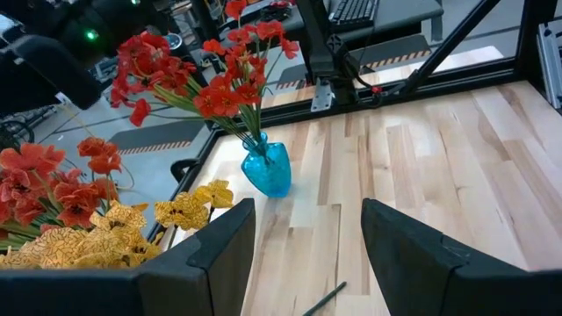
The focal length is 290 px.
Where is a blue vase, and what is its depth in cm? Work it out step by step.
Position in the image: (266, 165)
Endpoints: (241, 164), (289, 164)
Size in the image = 289 − 241 = 48 px
Actual size ≈ 8.7 cm
Distance = focal length × actual size / size in the image = 290 × 8.7 / 48 = 52.6 cm
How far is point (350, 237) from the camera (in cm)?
43.4
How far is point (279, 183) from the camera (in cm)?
52.9
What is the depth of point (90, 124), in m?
4.259
